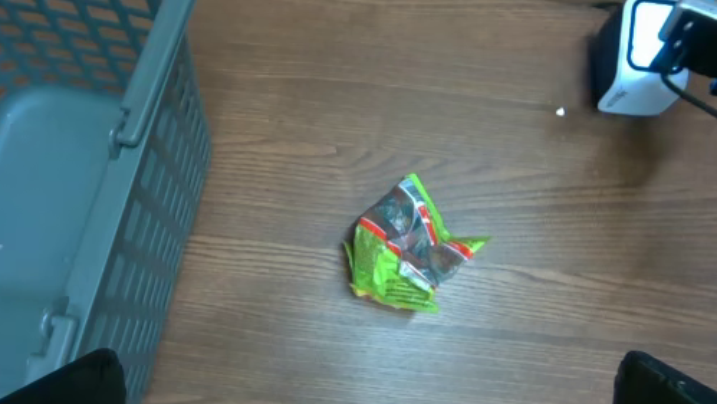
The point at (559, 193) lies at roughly 22 inches from the camera.
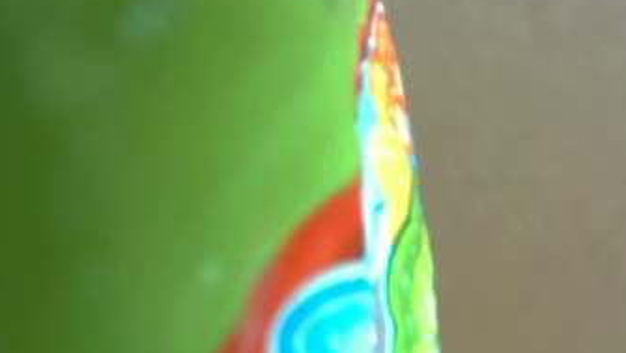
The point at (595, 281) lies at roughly 15 inches from the camera.
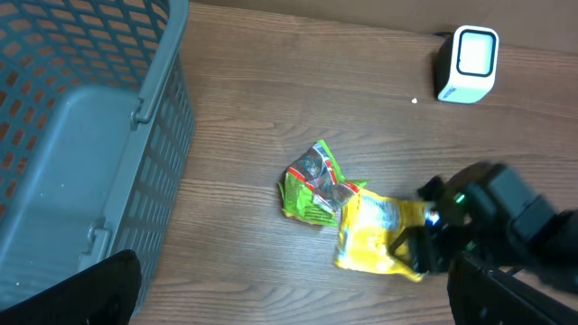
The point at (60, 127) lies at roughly 19 inches from the camera.
